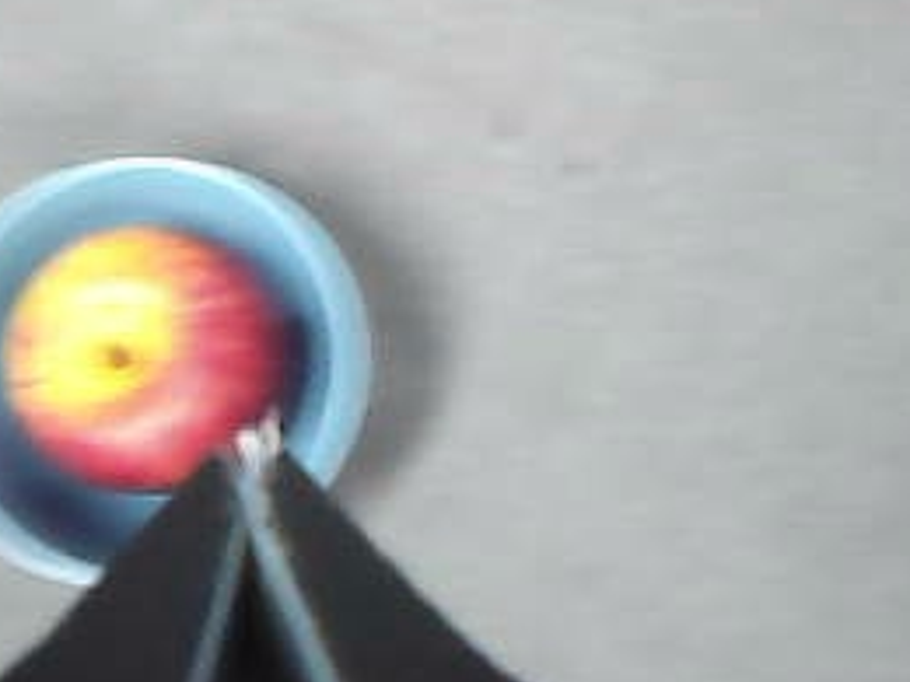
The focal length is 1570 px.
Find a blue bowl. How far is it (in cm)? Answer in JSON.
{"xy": [29, 508], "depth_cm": 43.6}
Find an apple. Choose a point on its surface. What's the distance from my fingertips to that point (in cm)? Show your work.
Where the fingertips would meet: at (253, 491), depth ≈ 13.4 cm
Apple: at (145, 341), depth ≈ 42.8 cm
Ahead = object depth - fingertip depth = 42.8 - 13.4 = 29.4 cm
Right of the fingertips ≈ -3.0 cm
Down from the fingertips ≈ 1.6 cm
Straight-line distance = sqrt(ahead^2 + right^2 + down^2) = sqrt(29.4^2 + (-3.0)^2 + 1.6^2) = 29.6 cm
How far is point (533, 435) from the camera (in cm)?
46.8
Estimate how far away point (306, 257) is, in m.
0.45
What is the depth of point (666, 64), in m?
0.50
